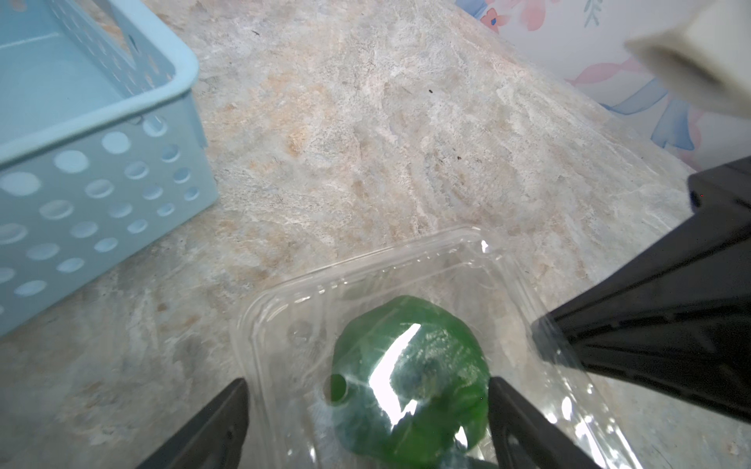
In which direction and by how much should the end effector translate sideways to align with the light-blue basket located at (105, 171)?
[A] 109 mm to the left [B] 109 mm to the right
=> A
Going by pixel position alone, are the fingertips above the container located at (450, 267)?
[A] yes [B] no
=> B
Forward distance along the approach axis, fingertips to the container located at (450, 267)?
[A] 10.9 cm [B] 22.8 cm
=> A
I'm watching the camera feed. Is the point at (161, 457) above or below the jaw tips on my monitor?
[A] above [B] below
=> B
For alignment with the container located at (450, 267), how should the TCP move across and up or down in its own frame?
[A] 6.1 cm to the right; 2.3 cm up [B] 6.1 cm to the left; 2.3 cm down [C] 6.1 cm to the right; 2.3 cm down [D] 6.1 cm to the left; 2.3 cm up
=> C
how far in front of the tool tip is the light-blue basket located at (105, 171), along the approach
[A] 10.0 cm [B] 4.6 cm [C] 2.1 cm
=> B
